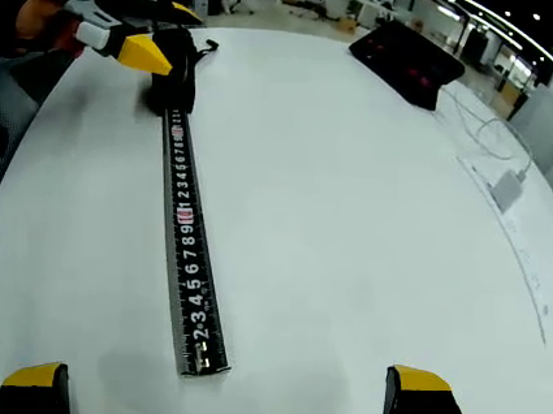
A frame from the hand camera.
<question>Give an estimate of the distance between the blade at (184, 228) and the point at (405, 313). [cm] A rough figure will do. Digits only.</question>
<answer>17</answer>
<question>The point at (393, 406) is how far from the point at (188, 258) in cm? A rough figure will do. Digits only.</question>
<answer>14</answer>
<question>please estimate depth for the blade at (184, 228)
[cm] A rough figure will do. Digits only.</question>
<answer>17</answer>
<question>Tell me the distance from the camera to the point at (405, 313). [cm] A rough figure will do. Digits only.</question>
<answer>18</answer>
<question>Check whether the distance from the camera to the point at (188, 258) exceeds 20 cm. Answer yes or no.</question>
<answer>No</answer>
